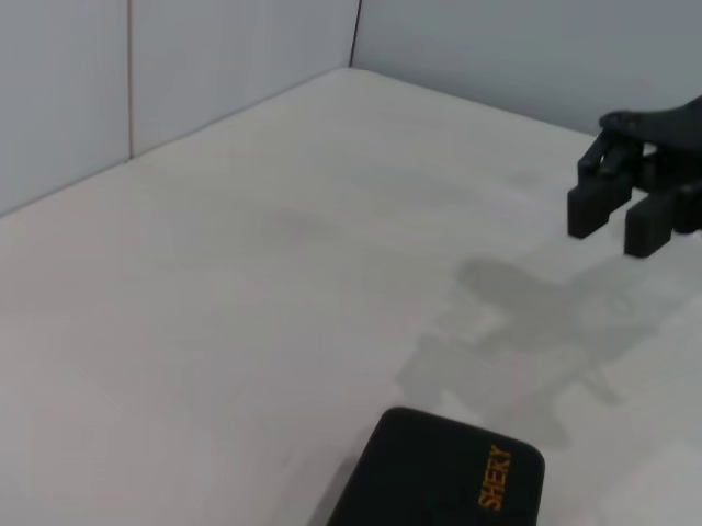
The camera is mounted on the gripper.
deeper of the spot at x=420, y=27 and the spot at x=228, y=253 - the spot at x=420, y=27
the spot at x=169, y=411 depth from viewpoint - 29.1 cm
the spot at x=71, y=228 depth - 39.2 cm
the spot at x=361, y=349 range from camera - 34.8 cm
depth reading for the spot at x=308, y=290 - 38.3 cm
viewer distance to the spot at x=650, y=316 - 42.1 cm
